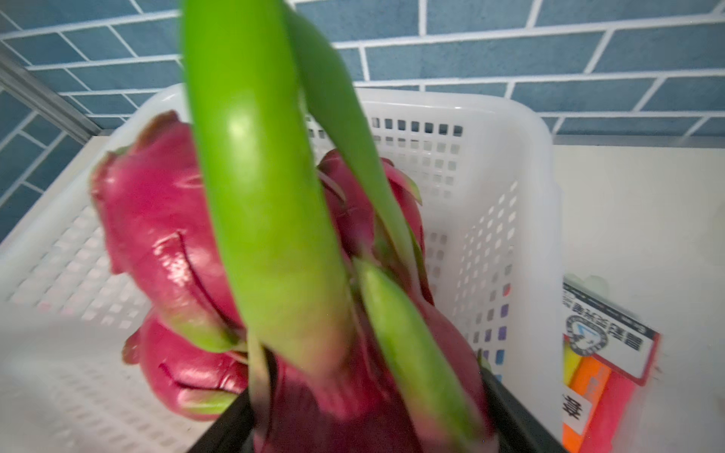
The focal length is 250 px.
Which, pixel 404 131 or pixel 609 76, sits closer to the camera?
pixel 404 131

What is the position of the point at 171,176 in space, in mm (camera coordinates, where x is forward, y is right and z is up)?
(88, -68, 19)

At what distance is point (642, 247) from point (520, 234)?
0.170 metres

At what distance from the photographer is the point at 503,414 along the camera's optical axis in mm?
73

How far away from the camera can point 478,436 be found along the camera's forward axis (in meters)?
0.067

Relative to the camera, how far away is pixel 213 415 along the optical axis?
0.371ft

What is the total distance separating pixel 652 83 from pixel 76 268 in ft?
1.796

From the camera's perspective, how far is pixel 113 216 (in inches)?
3.60

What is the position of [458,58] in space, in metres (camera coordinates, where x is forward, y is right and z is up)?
(0.261, 0.096, 0.169)

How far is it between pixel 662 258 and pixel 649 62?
15.7cm

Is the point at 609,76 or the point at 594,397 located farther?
the point at 609,76

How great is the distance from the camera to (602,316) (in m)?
0.185

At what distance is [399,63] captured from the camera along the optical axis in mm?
280

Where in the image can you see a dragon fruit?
[274, 243]

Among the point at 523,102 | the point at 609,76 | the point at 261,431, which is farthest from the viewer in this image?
the point at 523,102

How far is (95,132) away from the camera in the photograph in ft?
1.532

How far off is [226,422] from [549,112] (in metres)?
0.361

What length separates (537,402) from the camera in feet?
0.321
